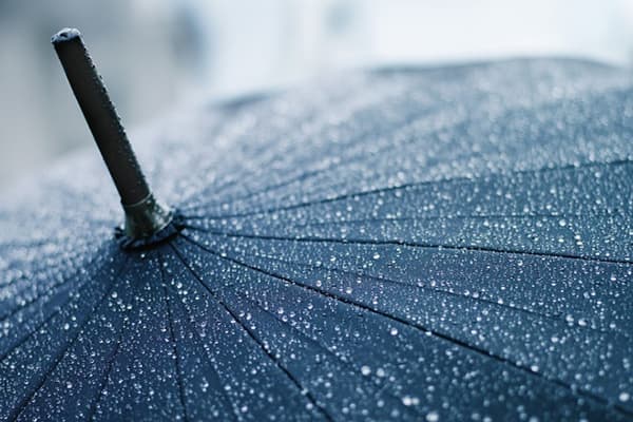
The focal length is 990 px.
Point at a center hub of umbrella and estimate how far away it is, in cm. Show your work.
Position in the image: (151, 237)
Edges: (119, 244), (184, 225)
Size in pixels = sqrt((184 - 119)**2 + (244 - 225)**2) = 68 px
True size ~ 2.4 cm
Depth = focal length * true size / size in pixels = 990 * 2.4 / 68 = 34.9 cm
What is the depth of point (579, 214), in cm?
34.3
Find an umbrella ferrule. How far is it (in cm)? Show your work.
Position in the image: (146, 217)
Edges: (123, 228), (170, 209)
Size in pixels = sqrt((170 - 123)**2 + (228 - 209)**2) = 51 px
True size ~ 1.8 cm
Depth = focal length * true size / size in pixels = 990 * 1.8 / 51 = 34.9 cm
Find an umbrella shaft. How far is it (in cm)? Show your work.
Position in the image: (101, 116)
Edges: (63, 32), (137, 203)
Size in pixels = sqrt((137 - 63)**2 + (203 - 32)**2) = 186 px
True size ~ 6.3 cm
Depth = focal length * true size / size in pixels = 990 * 6.3 / 186 = 33.5 cm
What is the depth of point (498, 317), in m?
0.31
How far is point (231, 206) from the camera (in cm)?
36.9
